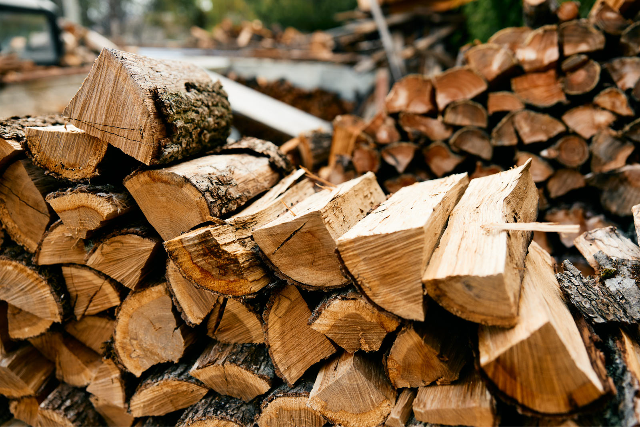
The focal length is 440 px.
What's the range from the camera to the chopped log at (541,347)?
20.9 inches
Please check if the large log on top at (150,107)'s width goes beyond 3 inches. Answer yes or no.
Yes
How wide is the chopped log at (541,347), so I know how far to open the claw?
4.9 inches
